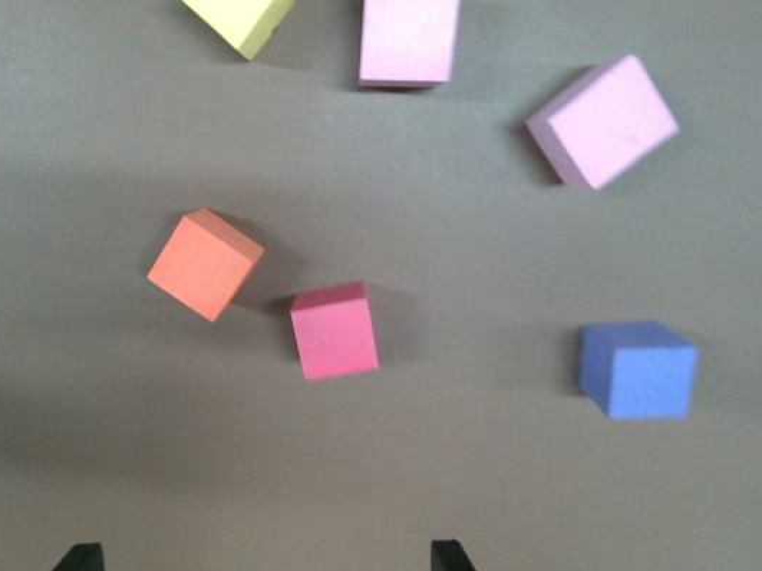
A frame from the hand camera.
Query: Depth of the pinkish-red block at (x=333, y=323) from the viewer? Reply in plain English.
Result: About 43.1 cm from the camera.
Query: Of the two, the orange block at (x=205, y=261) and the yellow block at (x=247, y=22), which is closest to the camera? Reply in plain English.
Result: The yellow block, it seems.
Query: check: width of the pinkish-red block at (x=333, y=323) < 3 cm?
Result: no
